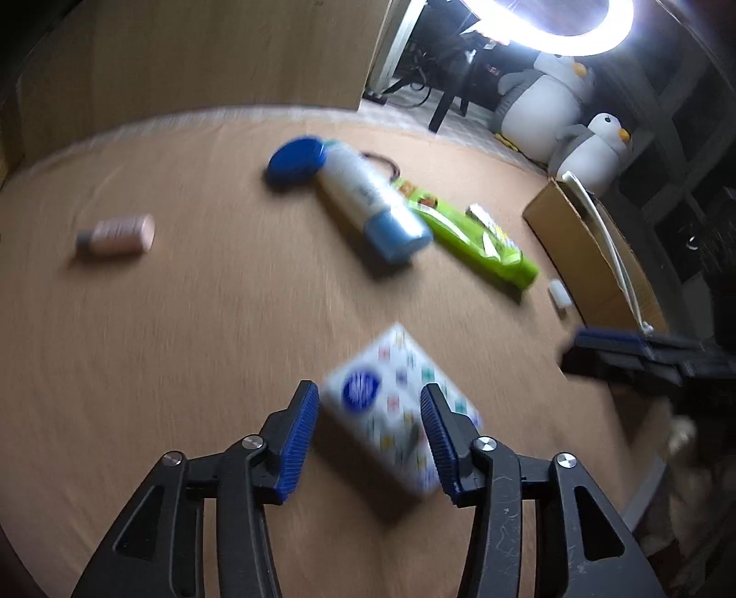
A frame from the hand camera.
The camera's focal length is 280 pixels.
How far is the tissue pack seen at <395, 409> from where the picture was taken?
About 13.4 cm.
What's the distance to the point at <467, 261> from the camera position?
About 23.2 cm.
depth check: the point at <484, 372> vs the point at <373, 536>, which is farther
The point at <484, 372>.
How far apart, point to point, are the tissue pack seen at <395, 409> and the point at <568, 467>?
About 8.8 cm.
Measure how far the point at <574, 369> and the point at <369, 271> are from each other.
About 14.6 cm.
How much further from the camera does the point at <574, 369> appear to be than the point at <568, 467>?
About 5.8 cm.
Estimate how far the point at <500, 255> lies from the point at <484, 372> in the physical scene.
About 10.4 cm.
